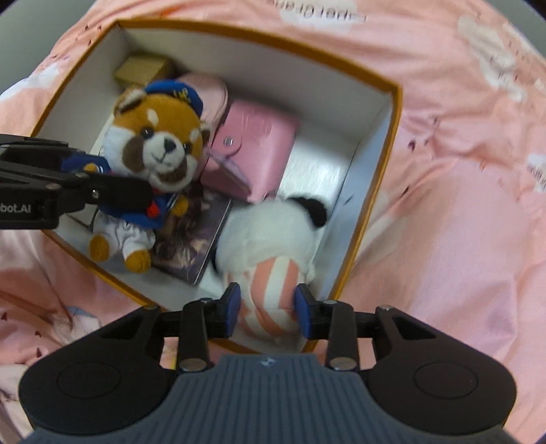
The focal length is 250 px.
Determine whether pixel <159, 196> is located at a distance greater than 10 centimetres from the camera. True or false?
True.
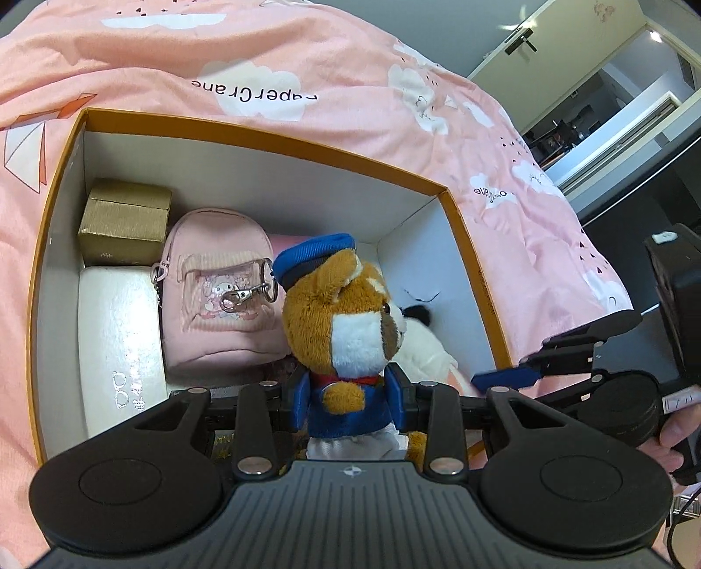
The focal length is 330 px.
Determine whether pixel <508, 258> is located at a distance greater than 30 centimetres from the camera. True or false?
True.
